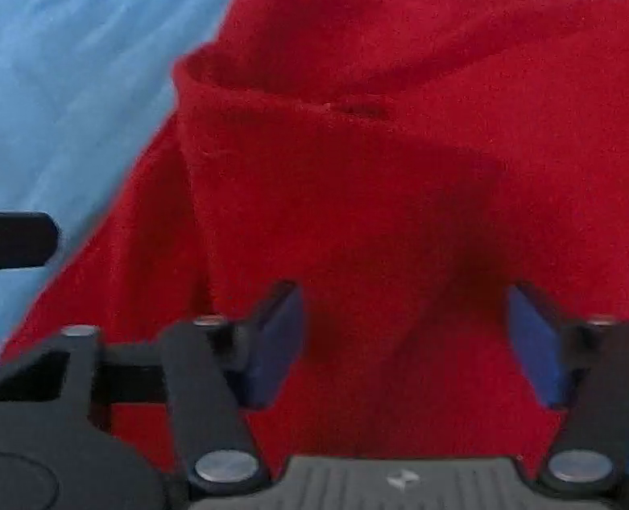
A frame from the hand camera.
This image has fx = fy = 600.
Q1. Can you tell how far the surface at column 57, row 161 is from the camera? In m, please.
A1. 0.311 m.

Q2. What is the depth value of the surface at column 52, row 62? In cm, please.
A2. 37.3 cm.

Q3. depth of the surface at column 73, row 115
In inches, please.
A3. 13.0 in.

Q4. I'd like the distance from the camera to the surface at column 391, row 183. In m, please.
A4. 0.161 m.

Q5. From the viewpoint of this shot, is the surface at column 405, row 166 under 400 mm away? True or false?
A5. True.

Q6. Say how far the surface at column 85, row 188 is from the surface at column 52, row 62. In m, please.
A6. 0.143 m.

